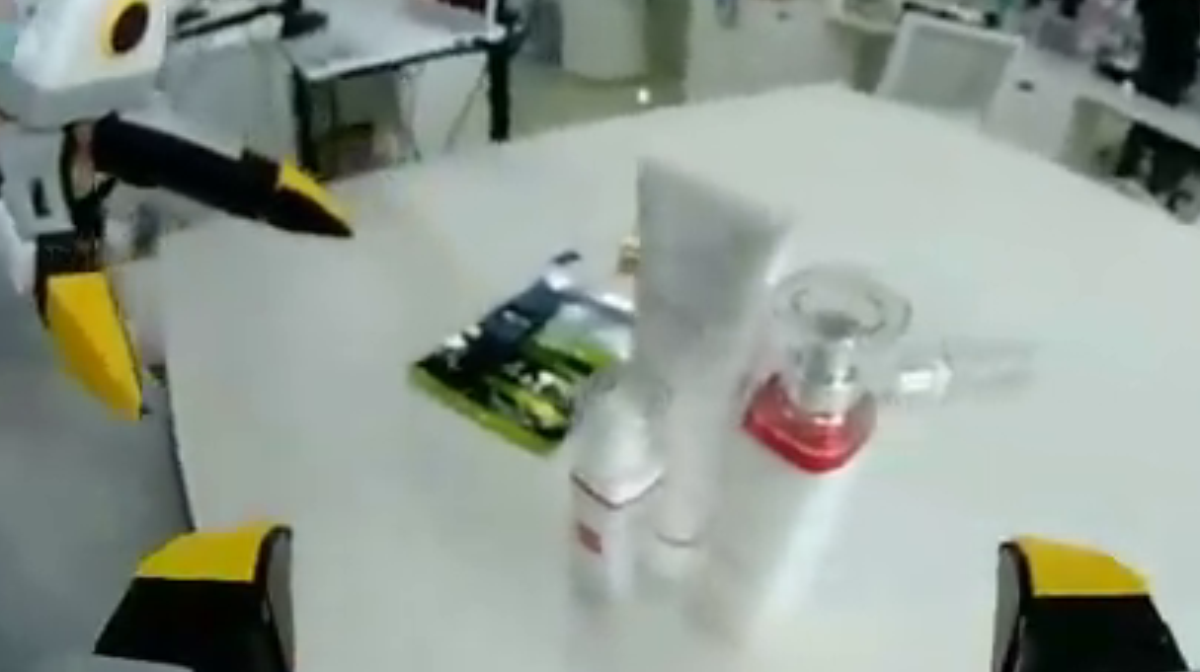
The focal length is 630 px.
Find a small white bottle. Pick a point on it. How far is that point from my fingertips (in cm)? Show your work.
Where the fingertips would meet: at (684, 508), depth ≈ 12.8 cm
Small white bottle: at (614, 475), depth ≈ 20.8 cm
Forward = object depth - fingertip depth = 20.8 - 12.8 = 8.0 cm
Right of the fingertips ≈ -1.7 cm
Down from the fingertips ≈ 2.2 cm
Distance = sqrt(forward^2 + right^2 + down^2) = sqrt(8.0^2 + (-1.7)^2 + 2.2^2) = 8.5 cm
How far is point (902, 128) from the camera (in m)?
0.973
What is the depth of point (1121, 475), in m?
0.309
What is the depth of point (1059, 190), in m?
0.780
